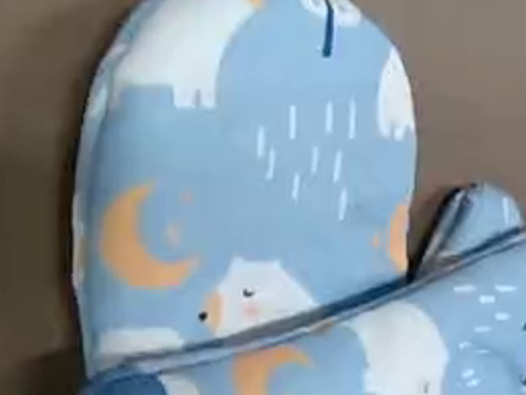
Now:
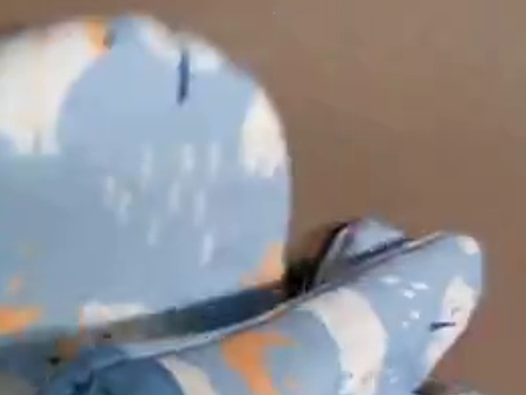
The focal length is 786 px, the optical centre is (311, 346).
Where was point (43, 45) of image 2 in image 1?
out of view
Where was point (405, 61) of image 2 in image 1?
[521, 21]
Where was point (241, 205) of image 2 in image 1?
[375, 164]
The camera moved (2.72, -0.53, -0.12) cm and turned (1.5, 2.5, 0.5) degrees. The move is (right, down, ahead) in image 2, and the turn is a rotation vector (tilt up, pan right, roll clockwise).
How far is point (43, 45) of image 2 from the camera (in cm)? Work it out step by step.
Match in image 1: out of view, so can't triangulate
Estimated depth ~ 16.9 cm
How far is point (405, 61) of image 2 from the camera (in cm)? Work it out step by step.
Match in image 1: (521, 21)
Lens distortion: small
With the camera's turn undone = (521, 21) rotated by (-1.5, -2.5, -0.5) degrees = (480, 46)
Disparity in x = 480 - 405 = 75 px
Pixels from centre = 480 - 311 = 169 px
Depth = (focal length * move right - pixels from centre * move ahead) / disparity = (786 * 2.72 - 169 * (-0.12)) / 75 = (2137.92 - (-20.28)) / 75 = 2158.2 / 75 = 28.8 cm
